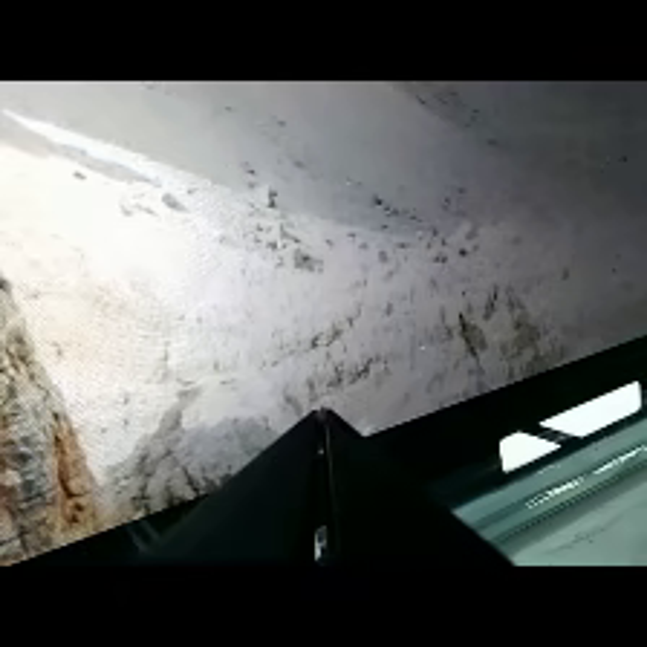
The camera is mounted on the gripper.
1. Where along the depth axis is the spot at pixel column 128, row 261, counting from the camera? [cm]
28.1 cm
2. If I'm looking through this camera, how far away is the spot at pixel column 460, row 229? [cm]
37.0 cm
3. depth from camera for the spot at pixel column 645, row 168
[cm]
44.3 cm
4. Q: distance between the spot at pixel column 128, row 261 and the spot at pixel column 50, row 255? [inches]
1.2 in
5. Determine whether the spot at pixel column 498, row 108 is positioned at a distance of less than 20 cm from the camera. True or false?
false
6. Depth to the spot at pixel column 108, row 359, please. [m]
0.282 m
